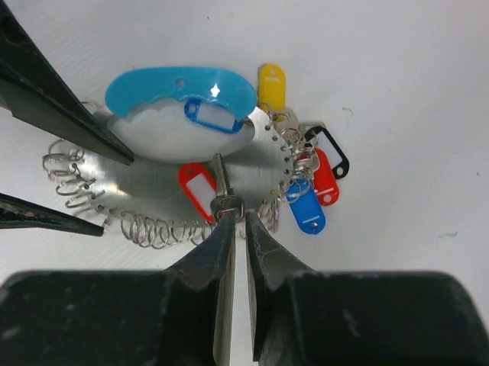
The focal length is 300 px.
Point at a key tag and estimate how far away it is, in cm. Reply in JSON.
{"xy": [215, 117], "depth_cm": 24.1}
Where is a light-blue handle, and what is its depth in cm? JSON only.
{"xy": [218, 87], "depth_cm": 22.9}
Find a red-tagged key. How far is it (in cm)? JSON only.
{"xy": [195, 181], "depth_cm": 22.2}
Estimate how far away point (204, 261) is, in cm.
8.5
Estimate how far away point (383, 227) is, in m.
0.247
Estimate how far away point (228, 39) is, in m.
0.244
